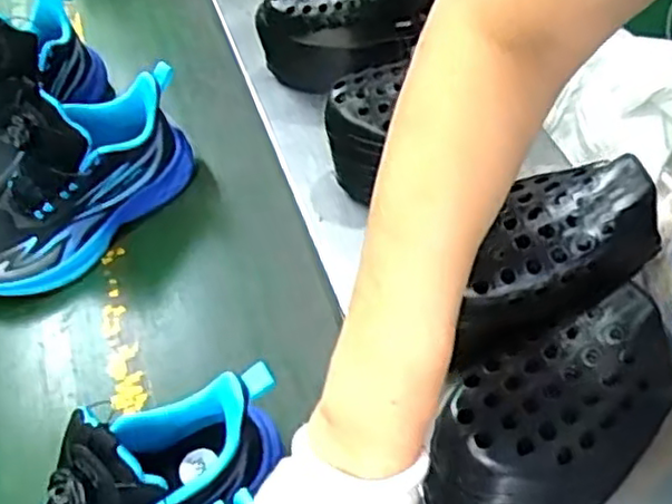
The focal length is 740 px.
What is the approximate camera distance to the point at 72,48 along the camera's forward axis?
30.49 inches

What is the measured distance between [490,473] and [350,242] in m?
0.266

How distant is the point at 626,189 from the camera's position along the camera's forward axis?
42.2 centimetres

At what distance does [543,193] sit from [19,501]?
435 millimetres

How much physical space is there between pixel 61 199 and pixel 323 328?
0.247 meters

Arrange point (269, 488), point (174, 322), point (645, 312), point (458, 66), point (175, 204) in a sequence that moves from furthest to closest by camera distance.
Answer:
1. point (175, 204)
2. point (174, 322)
3. point (645, 312)
4. point (269, 488)
5. point (458, 66)

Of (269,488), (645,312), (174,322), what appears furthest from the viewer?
(174,322)

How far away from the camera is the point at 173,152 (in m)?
0.695

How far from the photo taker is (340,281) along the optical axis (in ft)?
2.118

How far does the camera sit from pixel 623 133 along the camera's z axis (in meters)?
1.017

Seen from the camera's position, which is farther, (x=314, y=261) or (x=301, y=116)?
(x=301, y=116)

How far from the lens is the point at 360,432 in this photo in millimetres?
353

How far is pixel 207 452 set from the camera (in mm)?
512

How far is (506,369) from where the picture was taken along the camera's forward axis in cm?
43.3

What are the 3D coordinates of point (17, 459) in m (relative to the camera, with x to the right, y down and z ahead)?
(-0.246, 0.160, 0.573)

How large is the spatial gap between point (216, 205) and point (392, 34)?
0.768 ft

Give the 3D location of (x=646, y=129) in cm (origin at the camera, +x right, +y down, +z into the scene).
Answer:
(42.0, -16.5, 100.9)

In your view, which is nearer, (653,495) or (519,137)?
(519,137)

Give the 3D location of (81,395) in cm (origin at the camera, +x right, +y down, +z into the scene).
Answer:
(-20.4, 11.5, 59.6)

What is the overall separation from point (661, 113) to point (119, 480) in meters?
0.866

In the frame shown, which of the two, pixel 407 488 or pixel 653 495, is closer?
pixel 407 488

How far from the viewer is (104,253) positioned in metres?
0.675

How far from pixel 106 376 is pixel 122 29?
625mm
